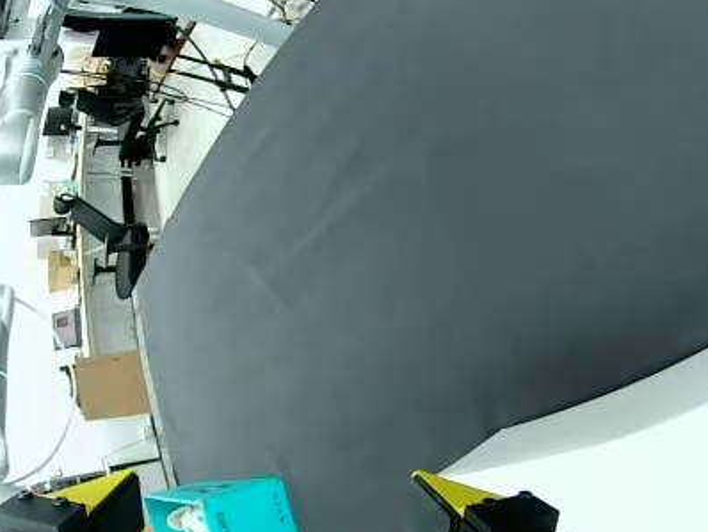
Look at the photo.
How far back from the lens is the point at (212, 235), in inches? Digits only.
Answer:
29.0
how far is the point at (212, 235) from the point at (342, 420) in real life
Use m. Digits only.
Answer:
0.472
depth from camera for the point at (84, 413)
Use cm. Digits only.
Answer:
189.1
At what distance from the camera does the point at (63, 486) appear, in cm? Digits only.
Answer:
170.0
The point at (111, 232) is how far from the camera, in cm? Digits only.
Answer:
223.8
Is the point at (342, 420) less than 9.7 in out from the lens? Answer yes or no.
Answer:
no
